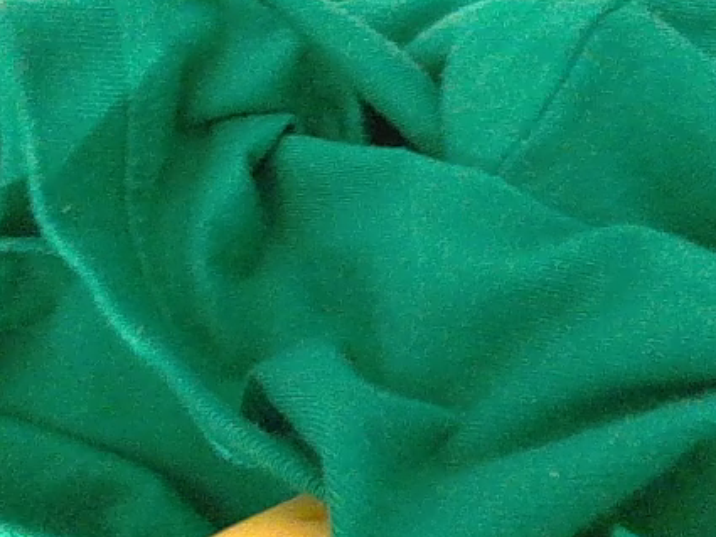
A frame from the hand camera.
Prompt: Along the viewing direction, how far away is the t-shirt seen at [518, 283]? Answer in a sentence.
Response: The t-shirt seen at [518, 283] has a depth from the camera of 0.092 m.

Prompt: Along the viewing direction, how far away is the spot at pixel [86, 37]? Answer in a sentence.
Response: The spot at pixel [86, 37] has a depth from the camera of 0.119 m.

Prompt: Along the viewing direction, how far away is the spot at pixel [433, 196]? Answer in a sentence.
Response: The spot at pixel [433, 196] has a depth from the camera of 0.107 m.

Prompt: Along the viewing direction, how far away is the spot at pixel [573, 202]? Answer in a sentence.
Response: The spot at pixel [573, 202] has a depth from the camera of 0.105 m.

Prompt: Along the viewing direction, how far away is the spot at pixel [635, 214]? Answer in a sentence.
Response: The spot at pixel [635, 214] has a depth from the camera of 0.102 m.

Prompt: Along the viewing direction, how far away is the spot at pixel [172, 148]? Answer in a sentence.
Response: The spot at pixel [172, 148] has a depth from the camera of 0.125 m.

